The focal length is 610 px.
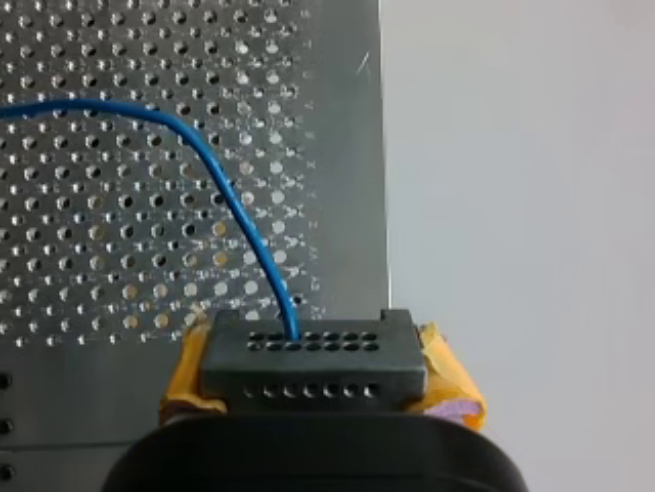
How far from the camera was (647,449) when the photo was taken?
445 mm

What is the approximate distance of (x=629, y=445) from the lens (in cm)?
44.4

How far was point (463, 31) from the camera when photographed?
1.401 ft

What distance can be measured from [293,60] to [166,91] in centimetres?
8.7

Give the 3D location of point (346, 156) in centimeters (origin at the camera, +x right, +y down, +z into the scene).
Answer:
(1.3, -5.9, 41.4)

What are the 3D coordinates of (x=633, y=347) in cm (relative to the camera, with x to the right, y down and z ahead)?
(21.2, 7.0, 43.7)

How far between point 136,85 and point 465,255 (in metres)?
0.248

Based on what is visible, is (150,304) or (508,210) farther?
(508,210)

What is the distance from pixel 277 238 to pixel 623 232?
238 mm

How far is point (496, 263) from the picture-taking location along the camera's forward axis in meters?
0.429

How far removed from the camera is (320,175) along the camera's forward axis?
412 millimetres

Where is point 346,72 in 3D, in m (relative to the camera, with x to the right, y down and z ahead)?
(0.013, -0.115, 0.416)

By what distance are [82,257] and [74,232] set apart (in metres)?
0.017

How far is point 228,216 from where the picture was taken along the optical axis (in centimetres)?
40.6

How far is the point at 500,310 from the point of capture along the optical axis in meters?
0.431

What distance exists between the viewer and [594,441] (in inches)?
17.39

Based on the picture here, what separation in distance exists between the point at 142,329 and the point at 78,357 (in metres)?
0.045

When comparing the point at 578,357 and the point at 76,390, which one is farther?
the point at 578,357

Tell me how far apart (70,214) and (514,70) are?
31.3cm

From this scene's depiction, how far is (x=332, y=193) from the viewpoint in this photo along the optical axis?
412 mm
